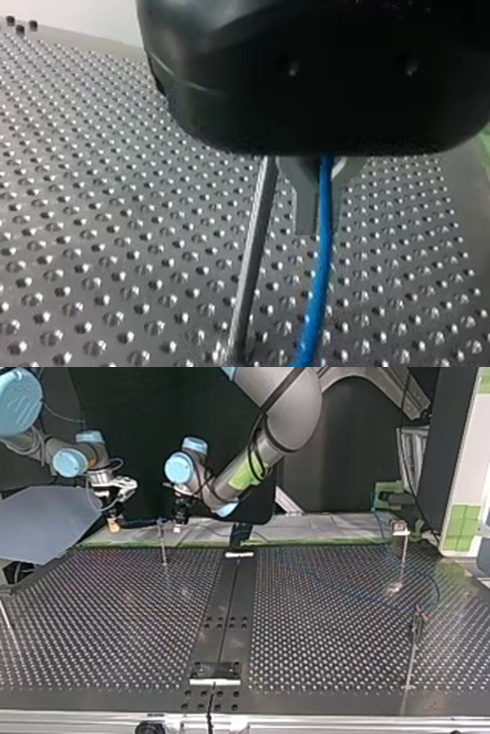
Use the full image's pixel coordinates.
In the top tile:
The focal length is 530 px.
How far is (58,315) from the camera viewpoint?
0.833 ft

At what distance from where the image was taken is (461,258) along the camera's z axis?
346 millimetres

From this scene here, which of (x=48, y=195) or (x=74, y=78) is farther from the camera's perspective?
(x=74, y=78)

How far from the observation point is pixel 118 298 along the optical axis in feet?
0.883

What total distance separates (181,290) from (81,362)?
6.5 cm

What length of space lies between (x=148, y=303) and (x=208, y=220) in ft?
0.289

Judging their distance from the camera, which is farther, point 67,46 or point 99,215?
point 67,46

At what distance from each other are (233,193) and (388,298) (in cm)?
13.5

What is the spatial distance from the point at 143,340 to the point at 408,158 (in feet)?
1.056

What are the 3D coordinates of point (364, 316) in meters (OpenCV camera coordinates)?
(0.064, 0.072, 0.281)

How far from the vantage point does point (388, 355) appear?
258mm

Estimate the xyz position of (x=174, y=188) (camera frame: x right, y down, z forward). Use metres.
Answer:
(-0.049, 0.004, 0.375)

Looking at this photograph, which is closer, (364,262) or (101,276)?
(101,276)

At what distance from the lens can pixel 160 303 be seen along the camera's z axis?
27.4cm

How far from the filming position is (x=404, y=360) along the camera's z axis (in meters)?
0.258

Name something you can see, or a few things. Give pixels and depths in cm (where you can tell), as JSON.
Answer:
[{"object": "blue cable", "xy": [320, 258]}, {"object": "post", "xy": [251, 258], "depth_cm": 22.2}]

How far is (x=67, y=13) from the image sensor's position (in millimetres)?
1144

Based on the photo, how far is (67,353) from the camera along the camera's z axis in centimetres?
23.5
